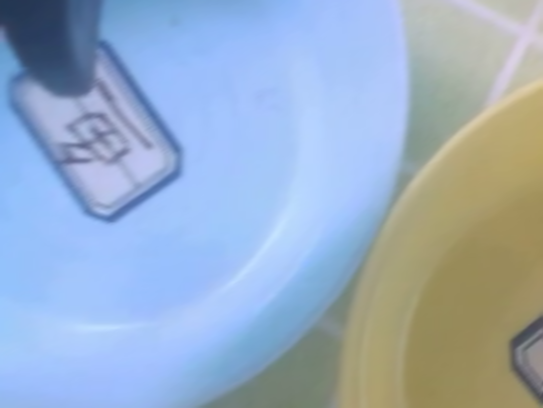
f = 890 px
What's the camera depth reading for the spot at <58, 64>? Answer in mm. 103 mm
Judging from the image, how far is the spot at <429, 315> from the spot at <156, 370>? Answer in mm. 63 mm
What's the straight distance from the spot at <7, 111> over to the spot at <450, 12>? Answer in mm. 103 mm
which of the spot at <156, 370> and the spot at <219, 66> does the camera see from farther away The spot at <219, 66>
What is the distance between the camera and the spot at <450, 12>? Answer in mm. 204 mm
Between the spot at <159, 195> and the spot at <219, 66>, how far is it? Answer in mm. 32 mm
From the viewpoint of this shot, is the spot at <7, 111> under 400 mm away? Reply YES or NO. YES
